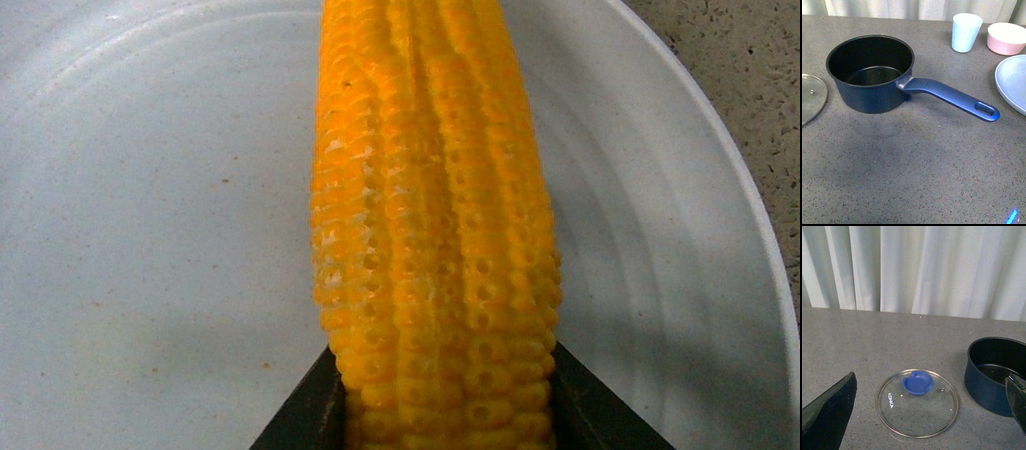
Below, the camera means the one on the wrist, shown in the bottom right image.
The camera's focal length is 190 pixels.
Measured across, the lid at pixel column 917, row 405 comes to 7 inches.
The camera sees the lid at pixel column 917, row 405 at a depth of 15 inches.
